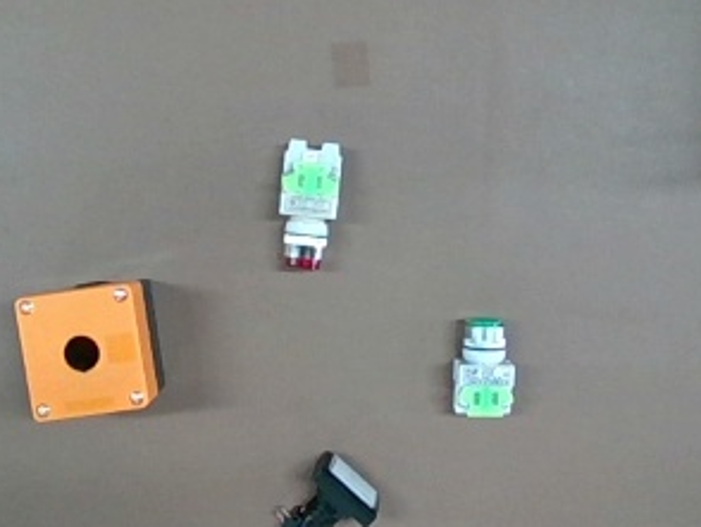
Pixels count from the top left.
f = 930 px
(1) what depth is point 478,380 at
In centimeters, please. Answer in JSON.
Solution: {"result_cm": 60.6}
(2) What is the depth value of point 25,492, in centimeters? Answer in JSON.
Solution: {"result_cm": 62.3}
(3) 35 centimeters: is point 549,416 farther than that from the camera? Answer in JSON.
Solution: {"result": true}
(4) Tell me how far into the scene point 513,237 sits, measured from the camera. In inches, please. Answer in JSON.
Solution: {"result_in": 24.6}
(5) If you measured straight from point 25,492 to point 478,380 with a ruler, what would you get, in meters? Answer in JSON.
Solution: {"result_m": 0.315}
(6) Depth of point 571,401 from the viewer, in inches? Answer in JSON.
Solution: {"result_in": 24.9}
